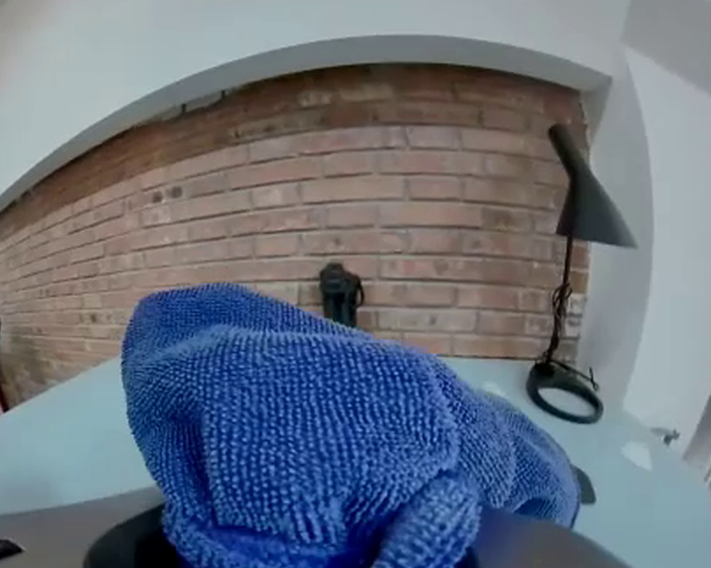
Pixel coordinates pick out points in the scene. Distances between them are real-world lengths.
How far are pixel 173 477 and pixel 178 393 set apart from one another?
0.072ft

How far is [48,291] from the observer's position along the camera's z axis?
2.187 ft

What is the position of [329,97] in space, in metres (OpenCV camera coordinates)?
(-0.039, -0.440, 0.585)

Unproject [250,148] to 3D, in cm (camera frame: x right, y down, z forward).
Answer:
(-23.9, -34.4, 60.3)

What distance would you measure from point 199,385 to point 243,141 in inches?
27.88

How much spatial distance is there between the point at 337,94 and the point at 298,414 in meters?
0.712

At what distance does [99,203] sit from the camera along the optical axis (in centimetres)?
62.4

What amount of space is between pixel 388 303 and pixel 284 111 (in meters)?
0.519

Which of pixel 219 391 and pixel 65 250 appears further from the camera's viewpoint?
pixel 65 250

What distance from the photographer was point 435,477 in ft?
0.187

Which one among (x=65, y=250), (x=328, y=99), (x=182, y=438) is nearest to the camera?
(x=182, y=438)

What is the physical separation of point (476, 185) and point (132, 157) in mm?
930

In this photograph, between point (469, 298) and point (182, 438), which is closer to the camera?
point (182, 438)

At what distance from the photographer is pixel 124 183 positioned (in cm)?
61.7

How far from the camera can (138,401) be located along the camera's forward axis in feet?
0.170

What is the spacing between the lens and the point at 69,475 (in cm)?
15.1

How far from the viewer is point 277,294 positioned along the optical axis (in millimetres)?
635

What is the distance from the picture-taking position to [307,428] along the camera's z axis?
0.179 ft

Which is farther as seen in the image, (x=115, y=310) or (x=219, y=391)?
(x=115, y=310)

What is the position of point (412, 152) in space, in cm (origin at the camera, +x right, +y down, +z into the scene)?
(13.3, -29.3, 59.4)

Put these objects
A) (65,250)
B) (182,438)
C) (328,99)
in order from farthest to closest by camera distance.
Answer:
(65,250), (328,99), (182,438)

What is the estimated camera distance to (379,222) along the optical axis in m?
0.612

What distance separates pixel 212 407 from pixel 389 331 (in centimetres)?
60.1
